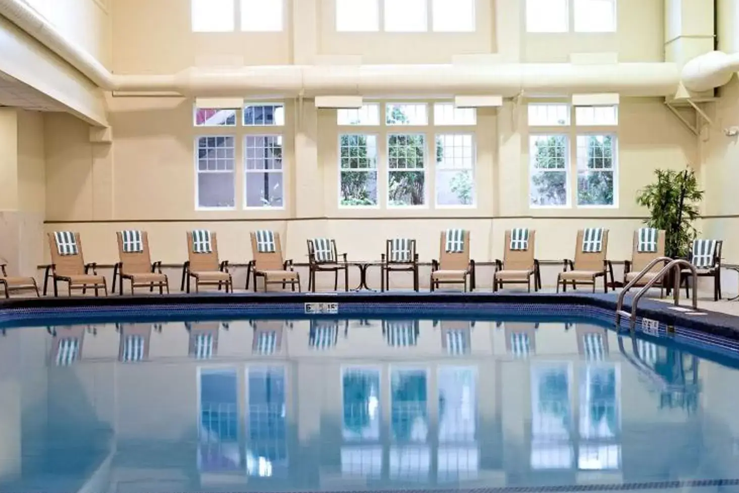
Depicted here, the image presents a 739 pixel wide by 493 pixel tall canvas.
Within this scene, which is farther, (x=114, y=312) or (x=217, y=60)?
(x=217, y=60)

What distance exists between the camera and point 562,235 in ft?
52.1

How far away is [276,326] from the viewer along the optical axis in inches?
433

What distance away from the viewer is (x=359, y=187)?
52.6 ft

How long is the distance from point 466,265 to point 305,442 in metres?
9.85

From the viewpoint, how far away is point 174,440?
492cm

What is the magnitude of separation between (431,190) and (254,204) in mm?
2840

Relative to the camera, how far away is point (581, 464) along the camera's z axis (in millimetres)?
4374

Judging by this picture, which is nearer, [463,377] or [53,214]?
[463,377]

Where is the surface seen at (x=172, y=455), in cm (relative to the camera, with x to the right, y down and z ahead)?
(-90, 96, 455)

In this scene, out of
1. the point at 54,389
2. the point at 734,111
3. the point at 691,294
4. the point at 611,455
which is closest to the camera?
the point at 611,455

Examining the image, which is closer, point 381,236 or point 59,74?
point 59,74

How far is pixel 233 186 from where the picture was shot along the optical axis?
15917 mm

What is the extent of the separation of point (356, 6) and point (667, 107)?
17.0 ft

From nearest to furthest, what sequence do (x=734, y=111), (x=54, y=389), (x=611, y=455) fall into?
(x=611, y=455) → (x=54, y=389) → (x=734, y=111)

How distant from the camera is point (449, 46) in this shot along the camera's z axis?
16.0m

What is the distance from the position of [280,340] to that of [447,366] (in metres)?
2.37

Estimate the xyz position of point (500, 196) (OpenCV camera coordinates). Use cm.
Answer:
(204, -77, 1574)

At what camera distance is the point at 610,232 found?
1620 centimetres

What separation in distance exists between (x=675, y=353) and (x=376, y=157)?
813cm

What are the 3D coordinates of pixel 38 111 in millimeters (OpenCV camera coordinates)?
(-5047, -2044, 15215)

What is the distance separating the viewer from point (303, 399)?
6128 millimetres

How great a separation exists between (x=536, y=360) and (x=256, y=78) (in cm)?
834
